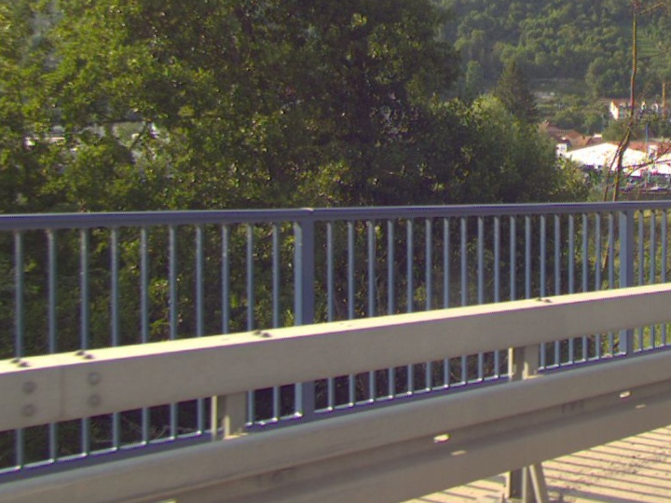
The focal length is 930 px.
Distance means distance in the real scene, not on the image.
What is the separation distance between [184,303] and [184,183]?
5.87 ft

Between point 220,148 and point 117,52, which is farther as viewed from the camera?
point 220,148

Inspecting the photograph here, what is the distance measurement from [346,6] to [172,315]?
6538 millimetres

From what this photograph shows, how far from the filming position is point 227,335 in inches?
570

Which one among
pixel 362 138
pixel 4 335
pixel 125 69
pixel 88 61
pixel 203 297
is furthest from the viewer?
pixel 362 138

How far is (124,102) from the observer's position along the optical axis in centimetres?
1359

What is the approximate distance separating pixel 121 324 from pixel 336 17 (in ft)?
33.8

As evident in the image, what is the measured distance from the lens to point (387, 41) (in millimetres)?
16249

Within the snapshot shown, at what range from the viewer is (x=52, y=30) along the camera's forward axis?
62.5 ft

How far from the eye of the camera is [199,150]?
14.2m

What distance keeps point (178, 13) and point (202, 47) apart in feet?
2.12

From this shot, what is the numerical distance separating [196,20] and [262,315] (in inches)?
188

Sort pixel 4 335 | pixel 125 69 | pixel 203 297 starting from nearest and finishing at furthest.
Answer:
pixel 125 69 → pixel 4 335 → pixel 203 297

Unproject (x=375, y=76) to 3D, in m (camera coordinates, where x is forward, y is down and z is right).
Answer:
(18.36, -3.37, 0.81)

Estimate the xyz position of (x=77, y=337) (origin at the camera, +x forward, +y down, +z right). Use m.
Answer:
(13.82, 1.14, -3.61)

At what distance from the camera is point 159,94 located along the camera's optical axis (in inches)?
544

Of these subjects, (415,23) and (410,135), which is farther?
(410,135)

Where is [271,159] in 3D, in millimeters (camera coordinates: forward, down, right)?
(16054, -1532, -1062)

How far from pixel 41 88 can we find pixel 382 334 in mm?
8440

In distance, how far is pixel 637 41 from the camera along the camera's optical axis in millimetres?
21494

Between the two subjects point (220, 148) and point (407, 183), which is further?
point (407, 183)

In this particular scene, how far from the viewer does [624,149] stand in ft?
72.5

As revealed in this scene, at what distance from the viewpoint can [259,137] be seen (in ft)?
49.2
